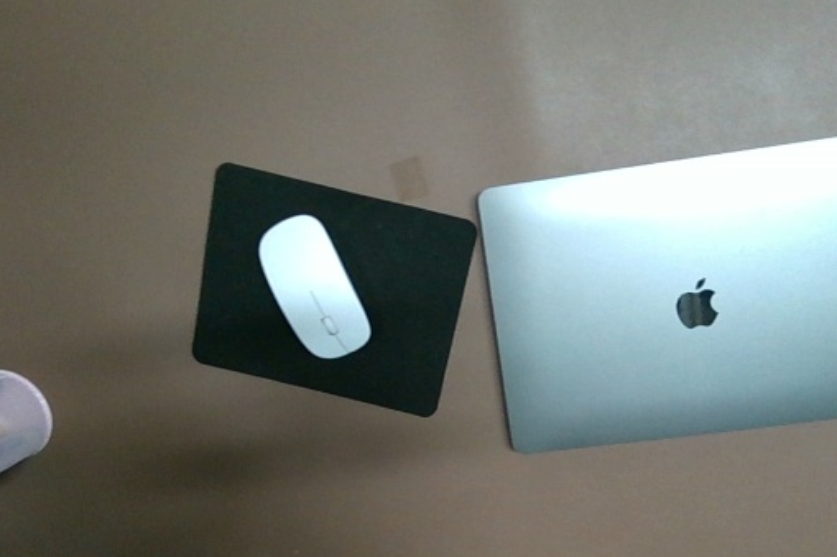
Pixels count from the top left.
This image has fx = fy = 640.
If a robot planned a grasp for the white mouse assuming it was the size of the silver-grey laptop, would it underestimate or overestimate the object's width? overestimate
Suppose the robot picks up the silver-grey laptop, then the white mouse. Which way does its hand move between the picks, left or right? left
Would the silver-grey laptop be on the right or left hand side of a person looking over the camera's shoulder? right
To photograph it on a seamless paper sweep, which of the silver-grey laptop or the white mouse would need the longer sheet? the silver-grey laptop
